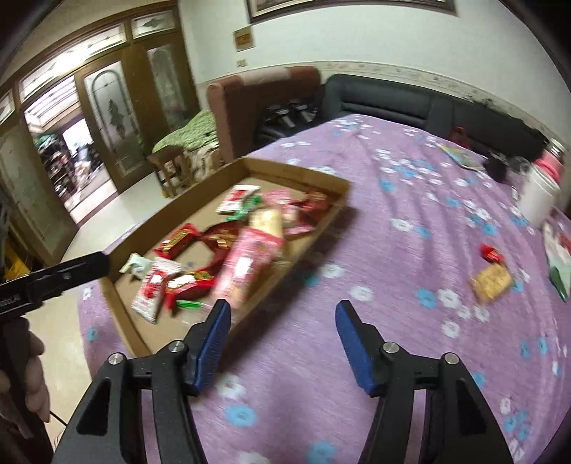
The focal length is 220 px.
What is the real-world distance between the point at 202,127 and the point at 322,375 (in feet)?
8.154

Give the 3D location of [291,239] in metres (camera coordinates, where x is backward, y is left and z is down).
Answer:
(-0.254, -0.011, -0.007)

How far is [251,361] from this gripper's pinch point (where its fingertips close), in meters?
0.076

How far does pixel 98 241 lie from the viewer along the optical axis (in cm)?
168.2

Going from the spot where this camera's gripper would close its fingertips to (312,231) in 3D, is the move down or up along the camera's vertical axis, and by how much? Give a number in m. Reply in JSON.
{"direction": "up", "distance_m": 0.054}

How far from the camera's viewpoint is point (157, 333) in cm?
18.5

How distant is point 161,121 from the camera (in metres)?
2.345

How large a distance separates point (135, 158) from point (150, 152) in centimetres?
24.5

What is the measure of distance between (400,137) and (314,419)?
605 millimetres

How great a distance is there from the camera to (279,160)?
0.398 metres

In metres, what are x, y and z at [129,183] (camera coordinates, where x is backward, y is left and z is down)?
(-2.392, 2.097, -0.856)

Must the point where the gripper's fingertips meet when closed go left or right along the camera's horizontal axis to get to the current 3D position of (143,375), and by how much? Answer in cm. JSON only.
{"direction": "left", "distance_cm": 5.3}

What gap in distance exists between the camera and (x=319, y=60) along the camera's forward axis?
1356 millimetres

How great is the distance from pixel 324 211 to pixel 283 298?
0.111m

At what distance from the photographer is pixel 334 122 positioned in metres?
0.548

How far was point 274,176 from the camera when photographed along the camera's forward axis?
34.2cm

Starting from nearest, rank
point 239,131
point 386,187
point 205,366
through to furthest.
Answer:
1. point 205,366
2. point 386,187
3. point 239,131

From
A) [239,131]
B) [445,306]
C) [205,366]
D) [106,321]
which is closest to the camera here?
[205,366]

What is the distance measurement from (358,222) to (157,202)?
2172 millimetres

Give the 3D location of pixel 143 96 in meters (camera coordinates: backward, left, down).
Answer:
(-1.958, 1.838, -1.972)

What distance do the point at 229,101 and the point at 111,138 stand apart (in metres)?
2.141

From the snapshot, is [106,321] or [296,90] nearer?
[106,321]

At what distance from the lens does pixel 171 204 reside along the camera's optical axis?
290 millimetres

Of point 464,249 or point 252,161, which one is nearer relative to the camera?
point 464,249

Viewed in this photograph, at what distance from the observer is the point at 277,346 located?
17.5cm

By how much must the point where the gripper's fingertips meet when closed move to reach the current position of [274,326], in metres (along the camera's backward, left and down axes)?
(-0.058, 0.008, 0.036)
